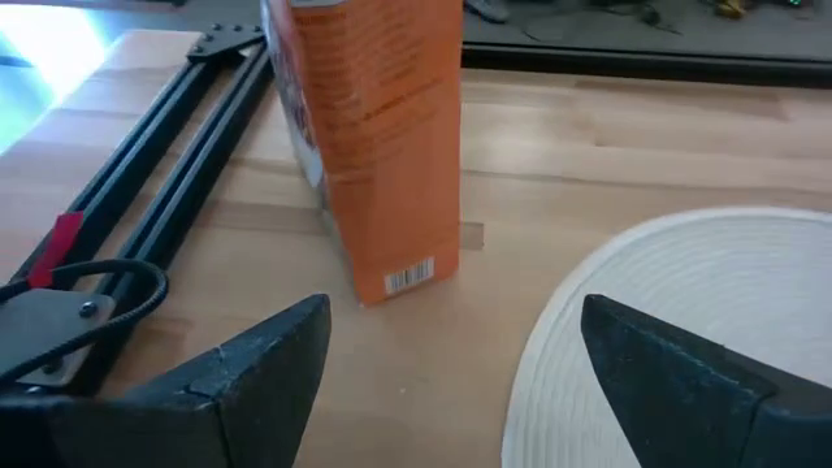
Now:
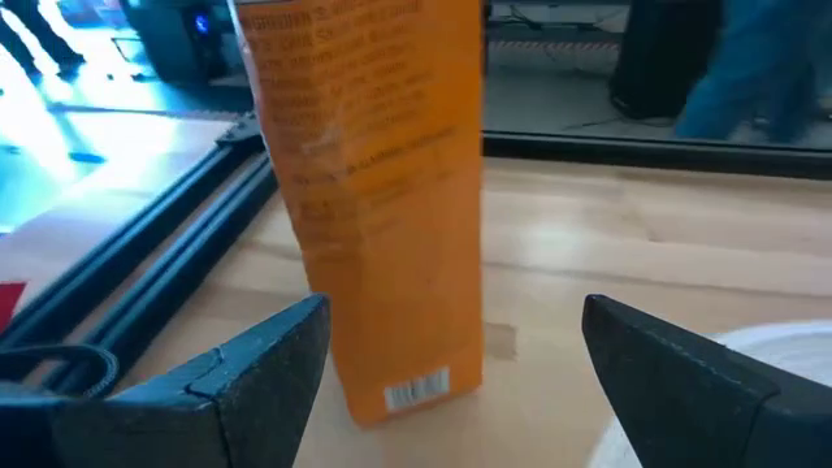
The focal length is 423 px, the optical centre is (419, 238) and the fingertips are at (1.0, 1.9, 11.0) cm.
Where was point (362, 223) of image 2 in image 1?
[375, 154]
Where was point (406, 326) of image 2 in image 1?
[401, 228]
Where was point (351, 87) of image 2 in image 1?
[369, 58]
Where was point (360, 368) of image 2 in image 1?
[366, 260]
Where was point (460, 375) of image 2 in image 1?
[442, 263]
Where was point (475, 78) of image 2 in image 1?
[457, 40]
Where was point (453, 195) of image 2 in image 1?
[439, 129]
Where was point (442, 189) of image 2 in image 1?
[432, 124]
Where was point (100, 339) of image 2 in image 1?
[135, 252]
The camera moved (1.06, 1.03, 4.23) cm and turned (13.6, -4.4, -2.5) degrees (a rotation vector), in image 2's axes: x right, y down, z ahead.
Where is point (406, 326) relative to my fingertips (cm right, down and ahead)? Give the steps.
Same point in image 1: (401, 228)
Lens distortion: small
With the camera's turn undone = (401, 228) rotated by (-13.6, 4.4, 2.5) degrees = (432, 330)
Shift in x = 432 - 406 = 26 px
Pixels from centre = 432 - 419 = 13 px
Depth = (focal length · move right - pixels from centre · move ahead) / shift = (423 · 1.06 - 13 · 4.23) / 26 = (448.38 - 54.99) / 26 = 393.39 / 26 = 15.1 cm
Right of the camera = (x - centre x) · depth / focal length = (406 - 419) · 15.1 / 423 = -0.5 cm
Down from the camera = (y - centre y) · depth / focal length = (326 - 238) · 15.1 / 423 = 3.1 cm
From the fingertips = (right, down, depth) - fingertips = (-0.5, 3.1, 15.1) - (1.0, 1.9, 11.0) = (-1.5, 1.2, 4.1) cm
Would closing now pinch that exact spot? no
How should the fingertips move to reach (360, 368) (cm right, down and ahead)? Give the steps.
Same point in image 1: (366, 260)
Lens distortion: small
With the camera's turn undone = (366, 260) rotated by (-13.6, 4.4, 2.5) degrees = (394, 362)
Shift in x = 394 - 360 = 34 px
Pixels from centre = 394 - 419 = -25 px
Depth = (focal length · move right - pixels from centre · move ahead) / shift = (423 · 1.06 - (-25) · 4.23) / 34 = (448.38 - (-105.75)) / 34 = 554.13 / 34 = 16.3 cm
Right of the camera = (x - centre x) · depth / focal length = (360 - 419) · 16.3 / 423 = -2.3 cm
Down from the camera = (y - centre y) · depth / focal length = (368 - 238) · 16.3 / 423 = 5.0 cm
From the fingertips = (right, down, depth) - fingertips = (-2.3, 5.0, 16.3) - (1.0, 1.9, 11.0) = (-3.3, 3.1, 5.3) cm
Would closing now pinch that exact spot? no
